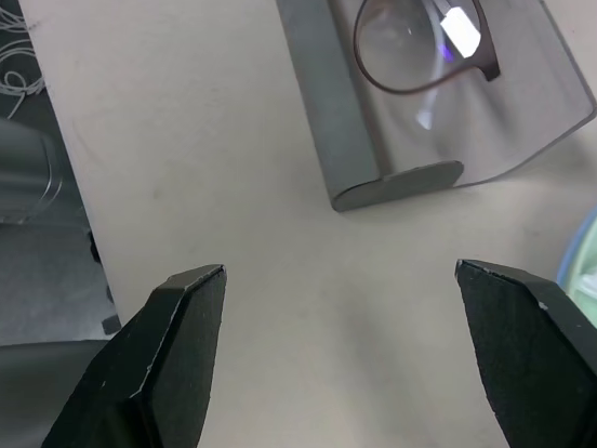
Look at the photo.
Question: What's the camera's distance to the point at 399,406?
[a] 16.6 cm
[b] 5.1 cm
[c] 30.0 cm
[d] 9.2 cm
Answer: a

Question: Please compare the point at 469,294 and the point at 287,95 and say which is nearer to the camera.
[a] the point at 287,95
[b] the point at 469,294
Answer: b

Question: What's the z-distance of the point at 526,213 from the camera?
[a] 19.0 cm
[b] 8.8 cm
Answer: a

Question: Which of these two is further from the camera: the point at 248,7, the point at 131,207?
[a] the point at 131,207
[b] the point at 248,7
Answer: b

